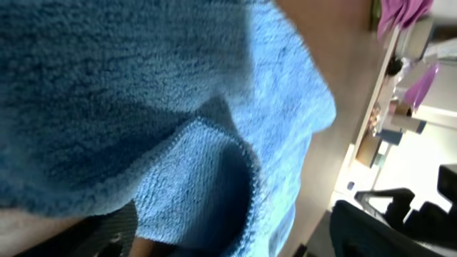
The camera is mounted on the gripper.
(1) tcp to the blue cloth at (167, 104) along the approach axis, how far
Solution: Around 2.1 cm forward.
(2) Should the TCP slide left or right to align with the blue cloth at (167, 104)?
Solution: Left, judging by the image.
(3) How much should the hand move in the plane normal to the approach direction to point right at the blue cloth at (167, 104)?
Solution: Move the gripper 2.5 cm left and 3.9 cm up.
